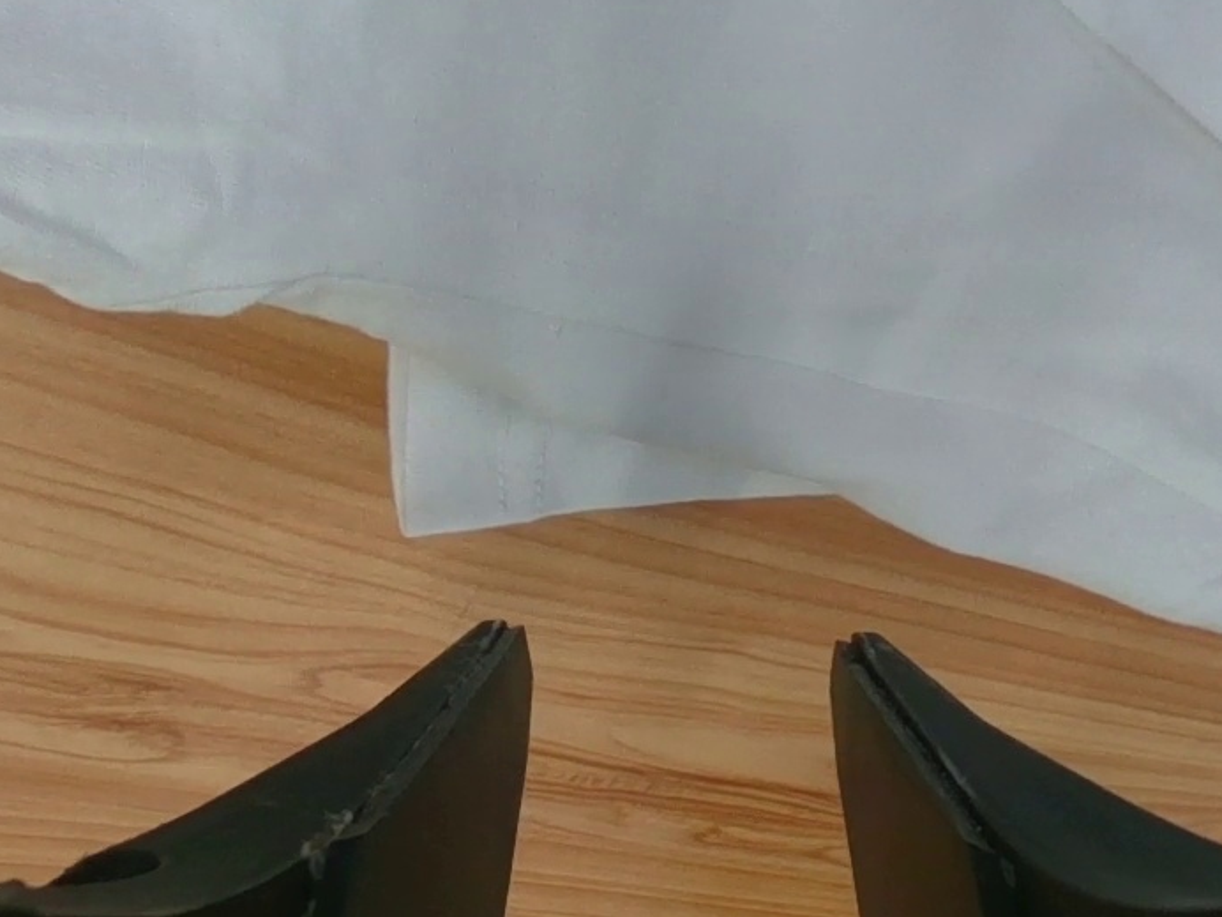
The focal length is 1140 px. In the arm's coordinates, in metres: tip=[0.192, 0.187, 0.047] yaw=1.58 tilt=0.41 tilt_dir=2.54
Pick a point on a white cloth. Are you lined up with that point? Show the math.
White cloth: at (1037, 216)
Going straight down, the gripper lands at: (622, 514)
Error right in the image ~ 0.064 m
Error up in the image ~ 0.042 m
Image right, in the arm's axes = (cos(yaw), sin(yaw)) = (cos(1.58), sin(1.58)) = (-0.009, 1.000)
Image up, in the arm's axes = (-sin(yaw), cos(yaw)) = (-1.000, -0.009)
Move = error right * image right + error up * image up = 0.064 * (-0.009, 1.000) + 0.042 * (-1.000, -0.009) = (-0.043, 0.064) m
New position = tip + move = (0.192, 0.187) + (-0.043, 0.064) = (0.149, 0.251) m
Distance to move = sqrt((-0.043)**2 + 0.064**2) = 0.077 m
Lined up (within 0.02 m)? 0.077 >= 0.02, so no
